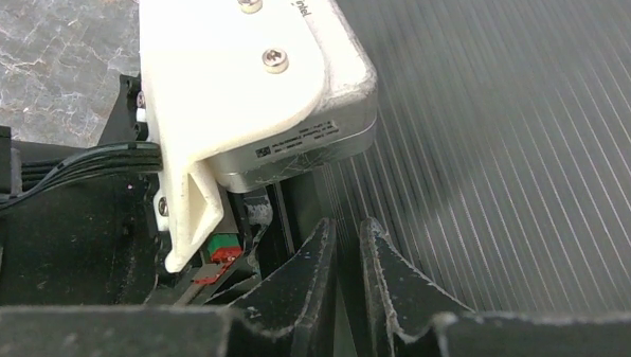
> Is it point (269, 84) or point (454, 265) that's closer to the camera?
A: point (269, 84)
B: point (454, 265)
A
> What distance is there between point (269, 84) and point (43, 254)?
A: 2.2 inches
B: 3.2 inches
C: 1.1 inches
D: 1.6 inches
B
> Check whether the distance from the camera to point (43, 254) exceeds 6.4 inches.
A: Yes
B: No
B
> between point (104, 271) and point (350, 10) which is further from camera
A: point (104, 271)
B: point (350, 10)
B
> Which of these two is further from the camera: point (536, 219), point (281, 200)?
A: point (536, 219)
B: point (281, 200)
B
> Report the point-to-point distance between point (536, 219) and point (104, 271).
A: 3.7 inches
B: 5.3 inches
B
